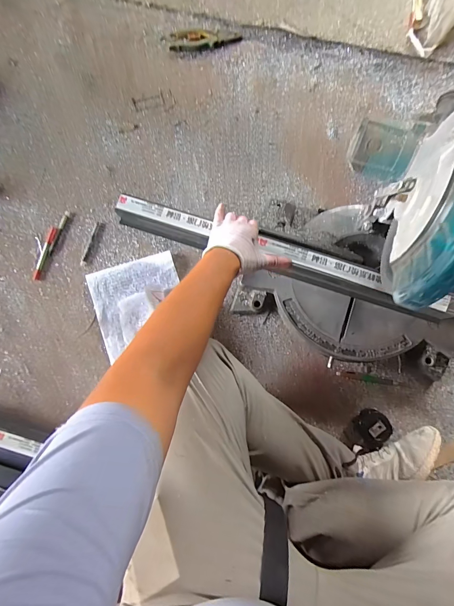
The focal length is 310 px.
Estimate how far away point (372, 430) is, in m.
0.64
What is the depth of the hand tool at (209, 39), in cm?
82.9
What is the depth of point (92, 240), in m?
0.77
